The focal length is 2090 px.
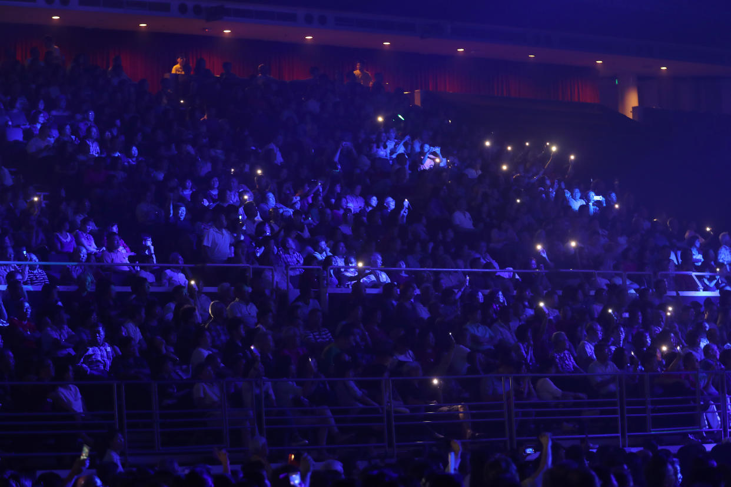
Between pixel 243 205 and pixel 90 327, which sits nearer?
pixel 90 327

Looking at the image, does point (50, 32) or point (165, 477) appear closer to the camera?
point (165, 477)

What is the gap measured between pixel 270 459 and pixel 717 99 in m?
35.6

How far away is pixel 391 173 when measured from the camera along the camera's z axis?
30.9 meters

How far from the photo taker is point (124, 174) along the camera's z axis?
2553cm

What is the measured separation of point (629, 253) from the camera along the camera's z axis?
1105 inches

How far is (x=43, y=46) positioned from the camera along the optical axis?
1566 inches

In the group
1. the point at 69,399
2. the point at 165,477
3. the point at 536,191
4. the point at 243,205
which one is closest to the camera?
the point at 165,477

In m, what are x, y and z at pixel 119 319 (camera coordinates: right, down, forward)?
(-2.25, 0.69, 19.08)

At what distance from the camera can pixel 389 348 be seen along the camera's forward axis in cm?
1903

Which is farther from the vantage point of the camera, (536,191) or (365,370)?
(536,191)

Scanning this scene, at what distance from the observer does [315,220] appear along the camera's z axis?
87.2 ft

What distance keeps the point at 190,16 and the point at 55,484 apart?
2622 cm

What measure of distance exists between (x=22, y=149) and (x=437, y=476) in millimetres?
18616

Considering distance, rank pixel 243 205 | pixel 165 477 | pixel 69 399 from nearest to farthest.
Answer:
pixel 165 477, pixel 69 399, pixel 243 205

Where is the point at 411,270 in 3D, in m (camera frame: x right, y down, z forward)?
(0.53, 0.31, 23.83)

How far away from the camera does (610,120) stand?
43.6 metres

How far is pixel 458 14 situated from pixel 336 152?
11.2 meters

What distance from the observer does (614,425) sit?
19.1 metres

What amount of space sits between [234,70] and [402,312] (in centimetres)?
2335

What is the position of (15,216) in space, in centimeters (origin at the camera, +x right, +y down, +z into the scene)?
(-385, -29, 2294)

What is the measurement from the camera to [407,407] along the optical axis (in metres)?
17.9

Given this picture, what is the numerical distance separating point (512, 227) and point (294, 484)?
18329 mm
